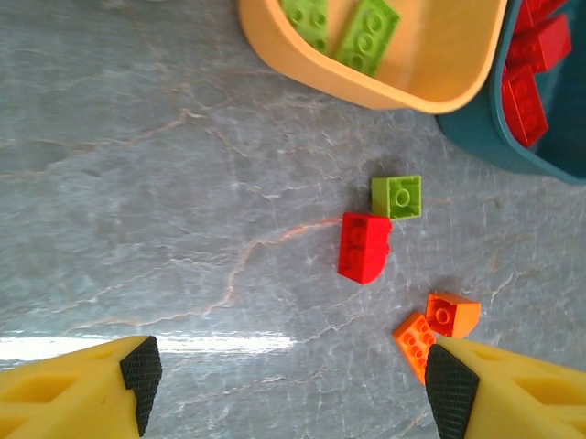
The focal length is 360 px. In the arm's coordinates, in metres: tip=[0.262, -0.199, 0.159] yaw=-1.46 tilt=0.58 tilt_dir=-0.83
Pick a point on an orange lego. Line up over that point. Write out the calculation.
Orange lego: pixel (452, 315)
Going straight down, the gripper lands at: (184, 251)
Offset right in the image ≈ 0.206 m
Offset up in the image ≈ -0.071 m
Image right, in the arm's axes = (cos(yaw), sin(yaw)) = (cos(-1.46), sin(-1.46)) = (0.111, -0.994)
Image up, in the arm's axes = (-sin(yaw), cos(yaw)) = (0.994, 0.111)
Move = offset right × image right + offset up × image up = 0.206 × (0.111, -0.994) + (-0.071) × (0.994, 0.111) = (-0.048, -0.213) m
New position = tip + move = (0.262, -0.199) + (-0.048, -0.213) = (0.214, -0.412) m
Length of the move = √((-0.048)² + (-0.213)²) = 0.218 m
Already lined up (within 0.02 m)? 0.218 ≥ 0.02, so no
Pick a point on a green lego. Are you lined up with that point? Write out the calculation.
Green lego: pixel (361, 50)
Going straight down, the gripper lands at: (184, 251)
Offset right in the image ≈ 0.121 m
Offset up in the image ≈ 0.130 m
Image right, in the arm's axes = (cos(yaw), sin(yaw)) = (cos(-1.46), sin(-1.46)) = (0.111, -0.994)
Image up, in the arm's axes = (-sin(yaw), cos(yaw)) = (0.994, 0.111)
Move = offset right × image right + offset up × image up = 0.121 × (0.111, -0.994) + 0.130 × (0.994, 0.111) = (0.143, -0.106) m
New position = tip + move = (0.262, -0.199) + (0.143, -0.106) = (0.405, -0.305) m
Length of the move = √(0.143² + (-0.106)²) = 0.178 m
Lined up (within 0.02 m)? 0.178 ≥ 0.02, so no
